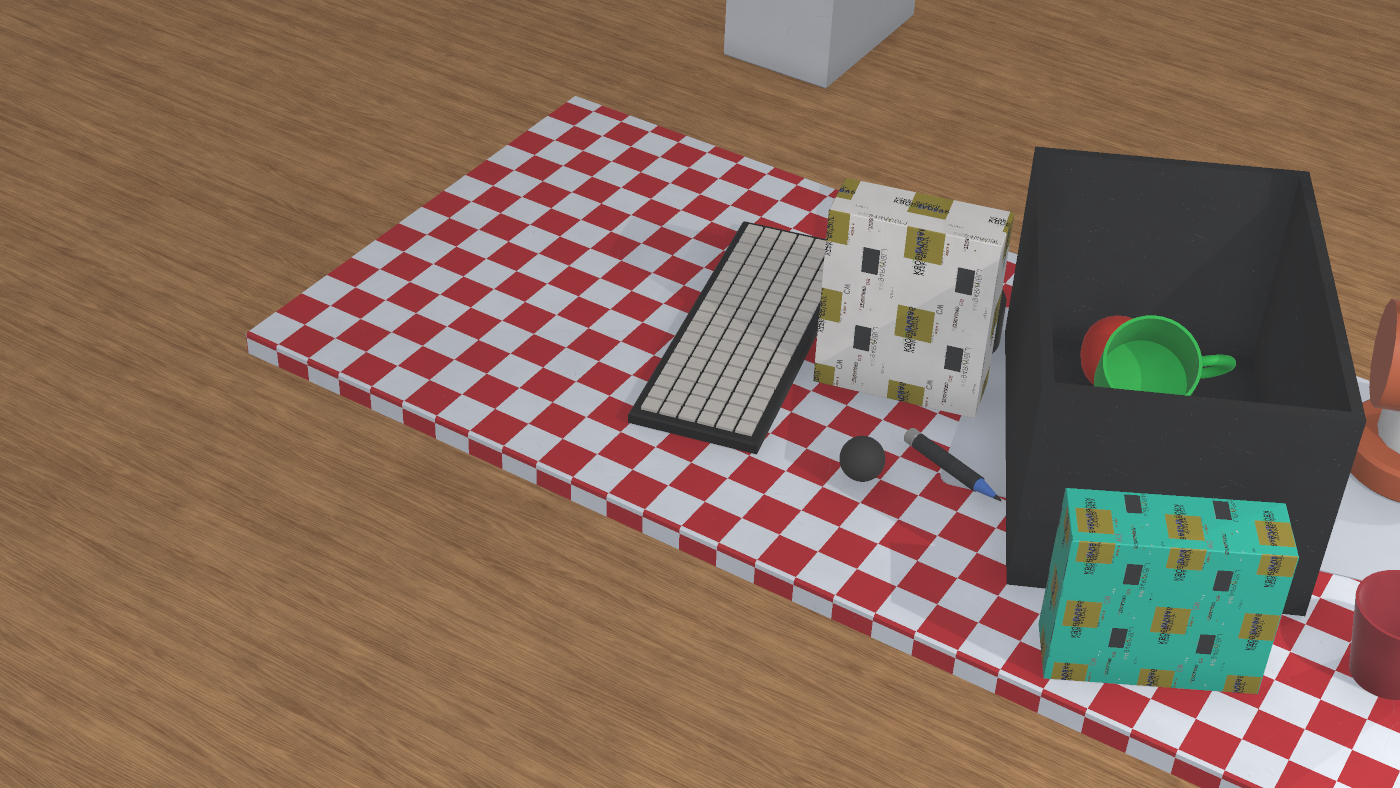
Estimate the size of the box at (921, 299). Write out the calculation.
Physical size ≈ 16.8 cm
Opposite edges: (822, 279), (997, 315)
Size in pixels = √((997 − 822)² + (315 − 279)²) = 179 px
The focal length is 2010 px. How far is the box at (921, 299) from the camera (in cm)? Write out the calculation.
Depth = focal length × physical size ÷ size in pixels = 2010 × 16.8 ÷ 179 = 188.6 cm
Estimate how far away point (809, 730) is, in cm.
247.7
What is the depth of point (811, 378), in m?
1.99
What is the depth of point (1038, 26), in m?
3.94
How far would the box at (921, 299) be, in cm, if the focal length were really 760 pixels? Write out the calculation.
Depth = focal length × physical size ÷ size in pixels = 760 × 16.8 ÷ 179 = 71.3 cm
